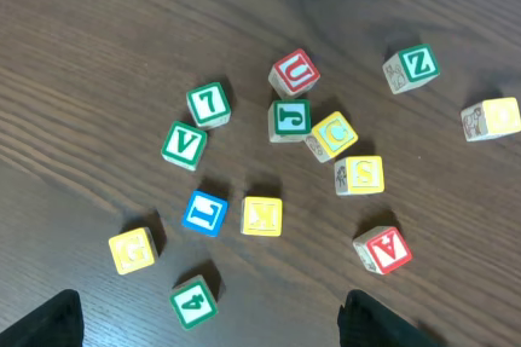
will need to grip the pale-yellow-topped wooden cube at (357, 168), how wide is it
Answer in cm. 3.7 centimetres
camera to the pale-yellow-topped wooden cube at (357, 168) distance pls
Answer in cm. The camera is 32.1 centimetres from the pale-yellow-topped wooden cube at (357, 168).
